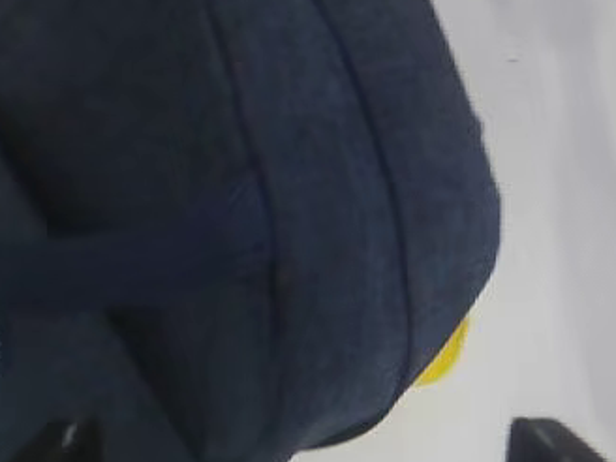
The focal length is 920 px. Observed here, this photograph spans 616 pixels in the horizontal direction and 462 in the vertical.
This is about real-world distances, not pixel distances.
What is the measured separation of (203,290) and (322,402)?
40 mm

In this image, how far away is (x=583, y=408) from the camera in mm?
520

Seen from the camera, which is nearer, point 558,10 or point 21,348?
point 21,348

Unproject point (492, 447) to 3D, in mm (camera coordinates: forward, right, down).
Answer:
(464, 92, 109)

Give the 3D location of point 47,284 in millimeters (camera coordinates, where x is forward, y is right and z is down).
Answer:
(192, -54, 11)

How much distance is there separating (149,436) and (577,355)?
36.0 cm

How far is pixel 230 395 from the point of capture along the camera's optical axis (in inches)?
8.26

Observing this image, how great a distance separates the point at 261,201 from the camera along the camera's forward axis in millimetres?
197

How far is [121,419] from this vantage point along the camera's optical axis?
23.1 centimetres

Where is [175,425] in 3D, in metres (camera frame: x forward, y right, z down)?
(0.221, -0.032, 0.047)

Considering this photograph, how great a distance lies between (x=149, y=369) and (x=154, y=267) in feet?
0.109

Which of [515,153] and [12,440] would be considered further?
[515,153]

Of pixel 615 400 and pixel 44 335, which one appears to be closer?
pixel 44 335

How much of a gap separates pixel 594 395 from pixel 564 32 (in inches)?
9.71

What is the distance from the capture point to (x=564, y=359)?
0.522m

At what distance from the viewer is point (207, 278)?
0.197 meters

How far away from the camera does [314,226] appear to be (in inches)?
8.00

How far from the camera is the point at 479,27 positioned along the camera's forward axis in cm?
57.0

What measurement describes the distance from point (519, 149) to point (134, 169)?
1.290 feet

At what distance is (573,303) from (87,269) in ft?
1.331

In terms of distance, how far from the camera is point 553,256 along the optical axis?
545mm
